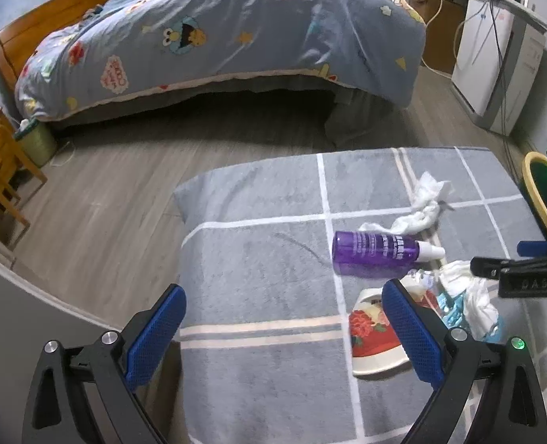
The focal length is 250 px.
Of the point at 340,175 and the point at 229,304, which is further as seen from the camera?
the point at 340,175

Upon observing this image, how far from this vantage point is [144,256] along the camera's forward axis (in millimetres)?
531

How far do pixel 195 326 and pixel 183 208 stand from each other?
16.9cm

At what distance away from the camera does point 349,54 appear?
44.6cm

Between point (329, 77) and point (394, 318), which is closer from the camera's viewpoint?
point (394, 318)

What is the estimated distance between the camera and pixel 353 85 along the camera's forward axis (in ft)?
1.643

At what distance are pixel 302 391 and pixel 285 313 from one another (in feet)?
0.255

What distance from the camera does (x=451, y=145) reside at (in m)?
0.652

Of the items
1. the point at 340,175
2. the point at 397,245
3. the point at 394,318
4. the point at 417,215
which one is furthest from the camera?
the point at 340,175

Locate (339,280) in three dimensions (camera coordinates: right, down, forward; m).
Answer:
(0.065, 0.058, 0.233)

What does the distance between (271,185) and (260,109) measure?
2.048ft

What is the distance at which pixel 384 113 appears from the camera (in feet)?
2.167

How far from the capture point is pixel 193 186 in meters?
0.327

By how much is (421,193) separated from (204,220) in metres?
0.257

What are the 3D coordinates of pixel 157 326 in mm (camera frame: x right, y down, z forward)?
(-45, 40, 81)

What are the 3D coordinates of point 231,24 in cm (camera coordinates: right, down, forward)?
(-11.6, -50.6, 47.2)

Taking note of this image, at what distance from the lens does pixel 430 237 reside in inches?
9.67

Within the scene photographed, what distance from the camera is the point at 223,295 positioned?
0.233 metres

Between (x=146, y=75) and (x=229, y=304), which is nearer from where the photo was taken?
(x=229, y=304)

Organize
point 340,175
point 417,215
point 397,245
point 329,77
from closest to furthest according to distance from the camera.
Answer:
point 397,245
point 417,215
point 340,175
point 329,77

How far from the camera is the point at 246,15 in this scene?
448mm

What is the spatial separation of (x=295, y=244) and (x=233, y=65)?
1.813ft

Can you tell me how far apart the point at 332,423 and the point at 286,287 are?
0.471ft
